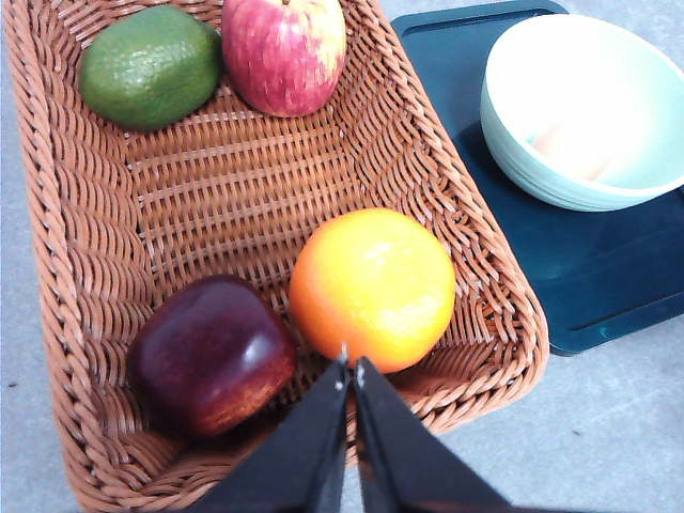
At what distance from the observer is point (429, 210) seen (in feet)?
0.849

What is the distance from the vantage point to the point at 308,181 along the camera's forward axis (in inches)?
11.54

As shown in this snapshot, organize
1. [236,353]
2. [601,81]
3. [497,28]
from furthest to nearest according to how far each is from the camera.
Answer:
1. [497,28]
2. [601,81]
3. [236,353]

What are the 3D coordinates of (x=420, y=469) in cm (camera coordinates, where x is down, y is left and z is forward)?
(3.4, -1.0, 7.7)

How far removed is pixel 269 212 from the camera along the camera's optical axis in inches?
11.06

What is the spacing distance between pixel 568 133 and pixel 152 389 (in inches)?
12.30

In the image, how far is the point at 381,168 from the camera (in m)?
0.286

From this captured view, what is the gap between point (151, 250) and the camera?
258 mm

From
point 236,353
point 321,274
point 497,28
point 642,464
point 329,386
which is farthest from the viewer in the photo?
point 497,28

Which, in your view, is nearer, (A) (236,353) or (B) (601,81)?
(A) (236,353)

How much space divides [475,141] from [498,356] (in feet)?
0.583

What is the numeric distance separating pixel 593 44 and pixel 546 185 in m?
0.124

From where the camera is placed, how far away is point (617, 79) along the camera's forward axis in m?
0.335

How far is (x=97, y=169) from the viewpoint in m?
0.249

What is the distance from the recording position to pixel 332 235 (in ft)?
0.718

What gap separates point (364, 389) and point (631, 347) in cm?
24.6

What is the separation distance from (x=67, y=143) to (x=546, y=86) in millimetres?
301

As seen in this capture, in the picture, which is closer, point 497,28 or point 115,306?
point 115,306

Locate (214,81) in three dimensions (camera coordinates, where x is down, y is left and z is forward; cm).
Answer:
(-10.1, 8.2, 28.3)

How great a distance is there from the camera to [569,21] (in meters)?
0.323

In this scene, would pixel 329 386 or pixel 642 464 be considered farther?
pixel 642 464

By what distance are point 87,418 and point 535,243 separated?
0.259 meters

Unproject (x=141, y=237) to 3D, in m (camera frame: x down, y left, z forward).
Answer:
(-0.010, 0.115, 0.261)
